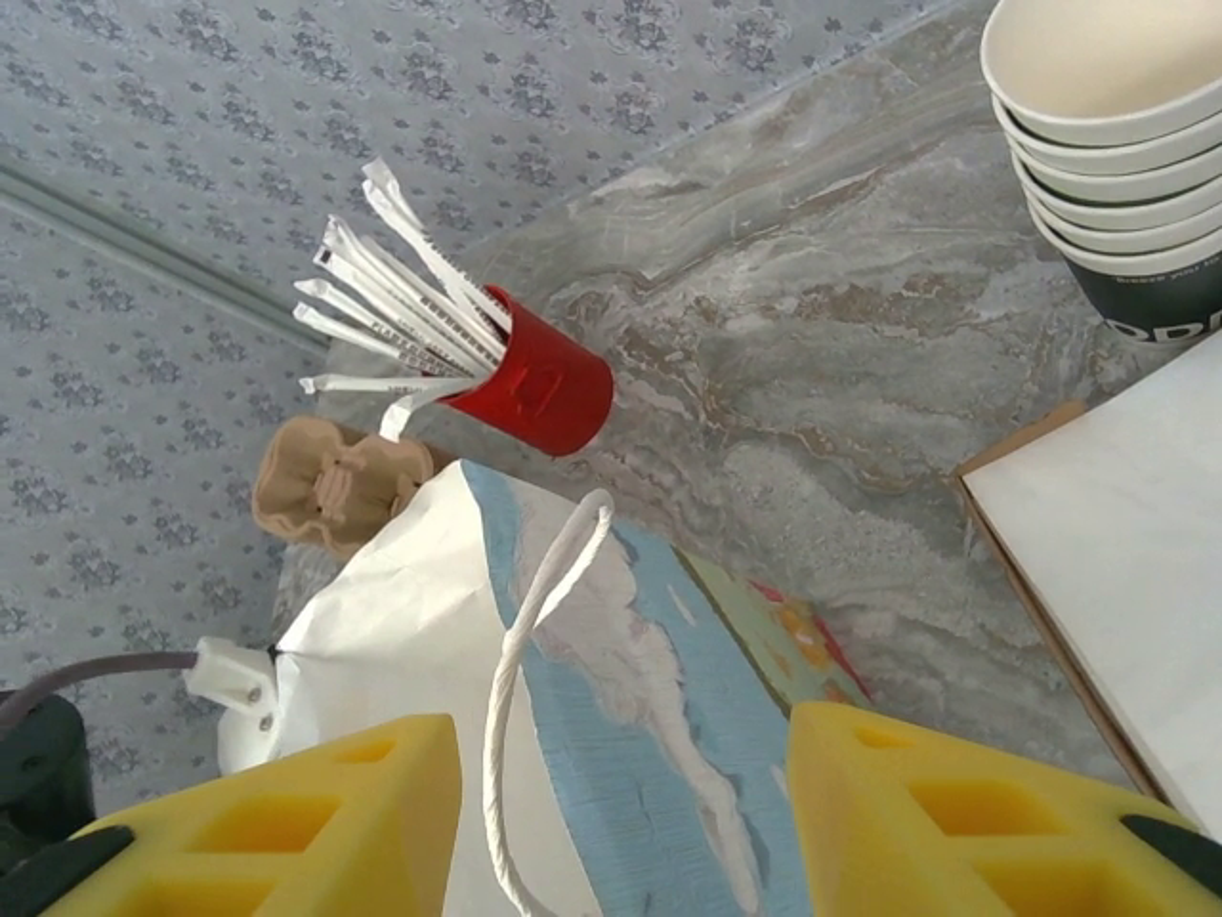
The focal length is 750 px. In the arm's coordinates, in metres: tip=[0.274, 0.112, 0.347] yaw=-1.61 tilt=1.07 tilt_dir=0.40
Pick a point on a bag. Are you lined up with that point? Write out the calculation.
Bag: at (659, 682)
Spot straight below the gripper: (1085, 807)
Gap right in the picture ≈ -0.073 m
Gap up in the picture ≈ 0.033 m
Picture right, in the arm's axes = (cos(yaw), sin(yaw)) = (cos(-1.61), sin(-1.61)) = (-0.039, -0.999)
Picture up, in the arm's axes = (-sin(yaw), cos(yaw)) = (0.999, -0.039)
Move = gap right × picture right + gap up × picture up = -0.073 × (-0.039, -0.999) + 0.033 × (0.999, -0.039) = (0.036, 0.072) m
Target = tip + move = (0.274, 0.112) + (0.036, 0.072) = (0.310, 0.184) m
Distance to move = √(0.036² + 0.072²) = 0.080 m
Lined up (within 0.02 m)? 0.080 ≥ 0.02, so no
